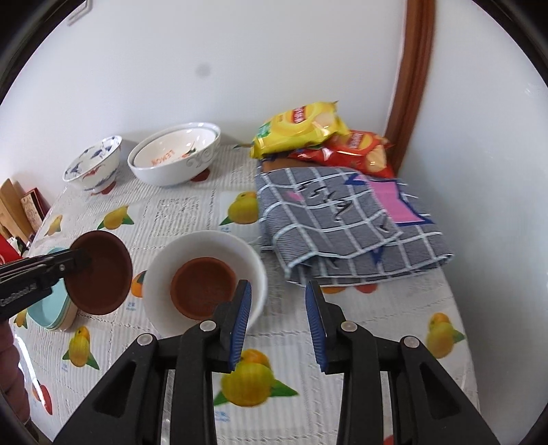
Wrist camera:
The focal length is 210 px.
Is point (x=346, y=204) at less than 12 centimeters from the camera? Answer yes or no.

No

Is the distance from the camera to point (x=319, y=125) smaller than the distance from the camera to point (x=239, y=383)? Answer yes or no.

No

Please identify which of point (x=284, y=302) and point (x=166, y=158) is nearest the camera.

Point (x=284, y=302)

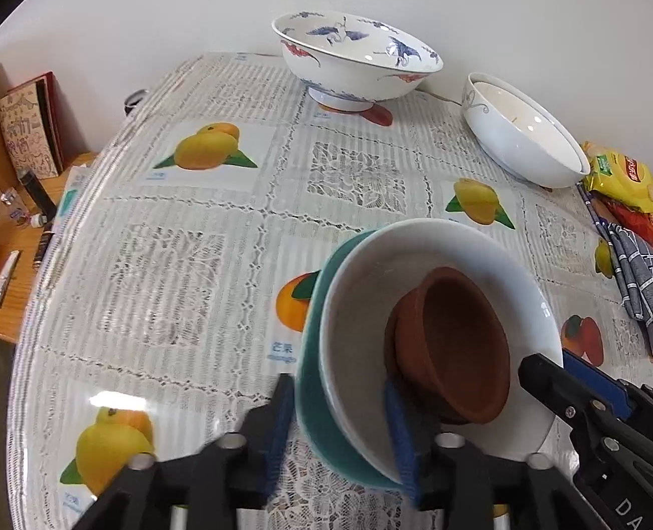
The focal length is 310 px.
Is point (x=116, y=437) at less than 8 centimeters from the camera? Answer yes or no.

No

Is the distance from the camera to point (x=292, y=52) smaller than the distance from the camera to point (x=402, y=391)? Answer yes or no.

No

Please identify which of point (x=340, y=67) and point (x=490, y=391) is nearest the camera.

Point (x=490, y=391)

